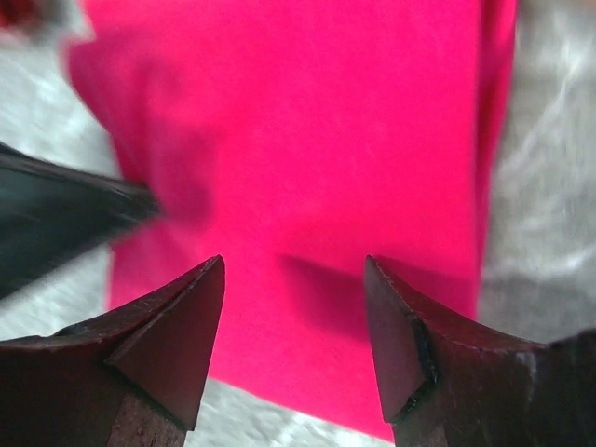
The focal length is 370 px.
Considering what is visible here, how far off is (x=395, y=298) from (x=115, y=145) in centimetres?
20.8

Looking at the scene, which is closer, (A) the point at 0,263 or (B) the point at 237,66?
(A) the point at 0,263

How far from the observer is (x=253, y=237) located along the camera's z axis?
0.19 meters

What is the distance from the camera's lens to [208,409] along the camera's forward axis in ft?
0.82

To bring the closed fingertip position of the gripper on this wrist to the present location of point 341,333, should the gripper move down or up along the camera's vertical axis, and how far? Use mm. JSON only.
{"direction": "down", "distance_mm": 36}

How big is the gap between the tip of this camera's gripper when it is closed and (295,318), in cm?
4.9

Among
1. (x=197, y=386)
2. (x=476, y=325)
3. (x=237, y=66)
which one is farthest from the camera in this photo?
(x=237, y=66)

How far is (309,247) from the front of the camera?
0.588 feet

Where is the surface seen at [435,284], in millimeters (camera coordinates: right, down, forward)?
(56, 27, 158)

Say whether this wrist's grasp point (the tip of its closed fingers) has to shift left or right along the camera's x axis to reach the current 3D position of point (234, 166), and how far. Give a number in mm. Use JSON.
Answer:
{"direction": "left", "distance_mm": 32}

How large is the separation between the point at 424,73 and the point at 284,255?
0.10 meters

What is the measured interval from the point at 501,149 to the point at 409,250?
2.21 inches

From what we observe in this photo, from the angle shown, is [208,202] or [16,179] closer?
[16,179]

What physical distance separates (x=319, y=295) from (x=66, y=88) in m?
0.26

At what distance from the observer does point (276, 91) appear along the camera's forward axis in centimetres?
17.7

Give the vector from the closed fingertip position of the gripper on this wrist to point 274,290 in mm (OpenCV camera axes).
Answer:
(-11, 17, 41)

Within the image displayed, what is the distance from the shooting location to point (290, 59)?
0.564ft

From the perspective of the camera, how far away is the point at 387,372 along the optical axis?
0.339 feet

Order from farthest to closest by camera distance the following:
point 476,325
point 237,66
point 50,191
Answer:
point 237,66, point 50,191, point 476,325

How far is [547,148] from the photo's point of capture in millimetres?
142

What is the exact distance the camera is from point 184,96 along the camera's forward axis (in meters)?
0.20

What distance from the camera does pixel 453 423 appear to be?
0.207ft

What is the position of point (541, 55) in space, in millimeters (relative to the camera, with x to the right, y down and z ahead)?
(90, -64, 139)

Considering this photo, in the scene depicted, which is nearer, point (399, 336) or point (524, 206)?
point (399, 336)

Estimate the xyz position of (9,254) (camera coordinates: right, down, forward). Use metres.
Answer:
(-0.109, 0.012, 0.134)

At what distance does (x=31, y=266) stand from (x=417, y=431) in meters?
0.14
